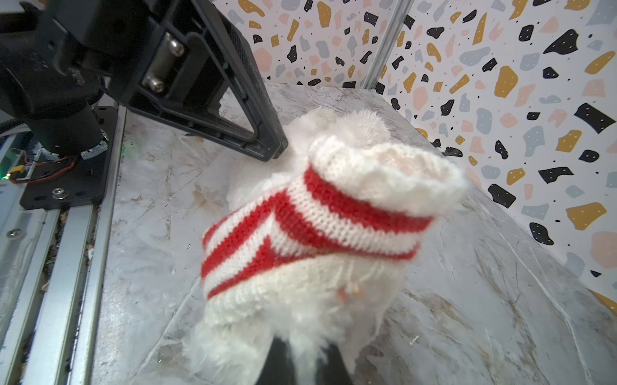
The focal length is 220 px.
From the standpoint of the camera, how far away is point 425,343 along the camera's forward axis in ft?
0.852

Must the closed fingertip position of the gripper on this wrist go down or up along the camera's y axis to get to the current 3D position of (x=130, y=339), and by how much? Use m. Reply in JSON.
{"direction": "down", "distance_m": 0.078}

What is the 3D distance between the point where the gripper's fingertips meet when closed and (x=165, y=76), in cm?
13.2

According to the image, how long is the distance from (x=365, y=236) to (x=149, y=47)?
0.132 m

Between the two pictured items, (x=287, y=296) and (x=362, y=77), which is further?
(x=362, y=77)

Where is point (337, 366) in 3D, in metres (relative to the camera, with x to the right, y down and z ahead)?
(0.010, 0.048, 0.063)

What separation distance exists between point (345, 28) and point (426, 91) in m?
0.302

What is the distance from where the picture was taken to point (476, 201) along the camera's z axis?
0.480 meters

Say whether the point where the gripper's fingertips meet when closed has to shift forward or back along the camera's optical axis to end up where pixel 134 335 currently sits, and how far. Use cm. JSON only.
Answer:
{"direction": "forward", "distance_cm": 10.6}

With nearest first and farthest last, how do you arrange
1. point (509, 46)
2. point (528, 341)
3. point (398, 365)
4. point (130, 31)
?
point (130, 31)
point (398, 365)
point (528, 341)
point (509, 46)

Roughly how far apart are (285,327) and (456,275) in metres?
0.370

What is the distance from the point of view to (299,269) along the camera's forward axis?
0.070 metres

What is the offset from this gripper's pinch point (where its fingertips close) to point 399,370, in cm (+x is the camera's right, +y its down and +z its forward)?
(10.5, 13.3, 14.1)

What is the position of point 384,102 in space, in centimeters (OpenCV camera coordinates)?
(26.9, -27.4, 72.0)

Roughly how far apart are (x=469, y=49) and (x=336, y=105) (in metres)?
0.346

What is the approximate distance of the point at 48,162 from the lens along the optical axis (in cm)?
27.5

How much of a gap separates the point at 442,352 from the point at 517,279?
0.225 m

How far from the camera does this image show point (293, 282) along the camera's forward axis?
70 mm

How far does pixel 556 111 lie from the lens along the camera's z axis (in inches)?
16.95

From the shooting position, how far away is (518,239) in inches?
17.11

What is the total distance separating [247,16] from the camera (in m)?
0.544

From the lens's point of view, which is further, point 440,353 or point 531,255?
point 531,255

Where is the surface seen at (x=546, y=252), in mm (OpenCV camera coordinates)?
(481, 115, 429)

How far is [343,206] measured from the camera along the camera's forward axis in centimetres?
6.3

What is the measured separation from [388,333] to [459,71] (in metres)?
0.628

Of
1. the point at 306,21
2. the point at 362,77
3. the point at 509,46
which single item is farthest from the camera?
the point at 362,77
